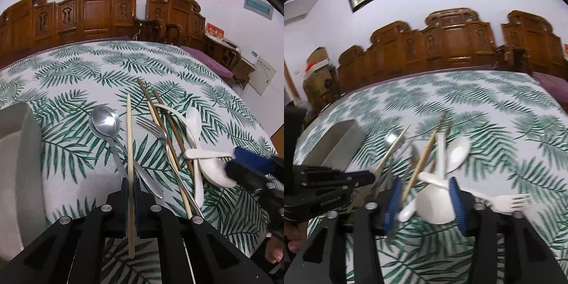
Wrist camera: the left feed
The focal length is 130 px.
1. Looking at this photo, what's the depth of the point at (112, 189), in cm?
13.8 cm
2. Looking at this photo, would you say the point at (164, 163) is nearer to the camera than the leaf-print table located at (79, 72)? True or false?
true
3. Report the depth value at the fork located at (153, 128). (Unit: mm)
198 mm
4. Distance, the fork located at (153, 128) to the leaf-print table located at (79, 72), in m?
0.236 m
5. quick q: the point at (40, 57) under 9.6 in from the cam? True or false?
false
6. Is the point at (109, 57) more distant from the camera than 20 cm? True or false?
true
